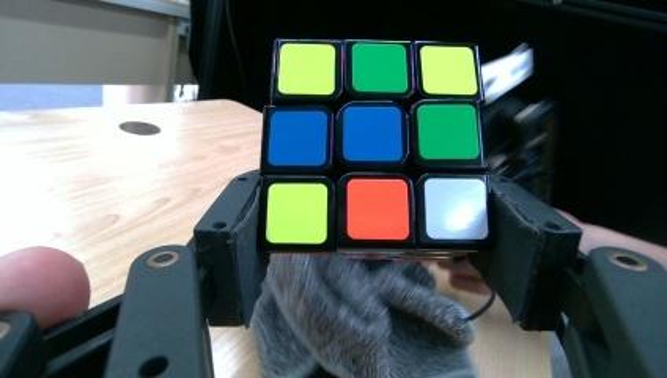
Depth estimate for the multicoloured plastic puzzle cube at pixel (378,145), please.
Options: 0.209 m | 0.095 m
0.095 m
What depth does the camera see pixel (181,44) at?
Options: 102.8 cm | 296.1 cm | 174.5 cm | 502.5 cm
174.5 cm
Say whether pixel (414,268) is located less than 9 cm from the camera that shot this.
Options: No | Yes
No
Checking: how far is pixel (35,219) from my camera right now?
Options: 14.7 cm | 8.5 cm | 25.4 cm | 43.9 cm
25.4 cm
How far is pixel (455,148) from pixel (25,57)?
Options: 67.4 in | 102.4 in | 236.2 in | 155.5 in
67.4 in
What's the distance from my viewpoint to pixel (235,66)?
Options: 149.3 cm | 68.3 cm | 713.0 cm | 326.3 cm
149.3 cm
